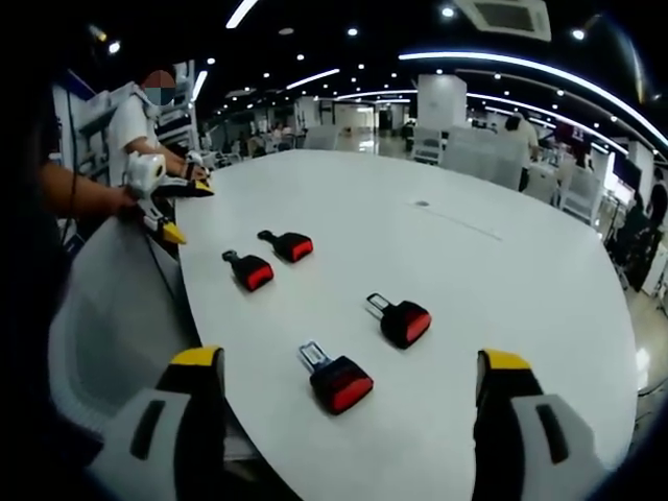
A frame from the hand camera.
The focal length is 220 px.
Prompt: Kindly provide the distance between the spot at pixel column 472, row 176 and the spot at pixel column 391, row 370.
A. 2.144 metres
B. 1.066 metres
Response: B

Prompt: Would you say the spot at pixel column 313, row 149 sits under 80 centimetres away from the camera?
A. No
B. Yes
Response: A

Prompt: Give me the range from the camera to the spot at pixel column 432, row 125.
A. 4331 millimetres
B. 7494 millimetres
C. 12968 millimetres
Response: A

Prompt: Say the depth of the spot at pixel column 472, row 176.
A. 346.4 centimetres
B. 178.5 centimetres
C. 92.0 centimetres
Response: C

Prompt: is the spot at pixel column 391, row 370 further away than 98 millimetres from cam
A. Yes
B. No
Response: A

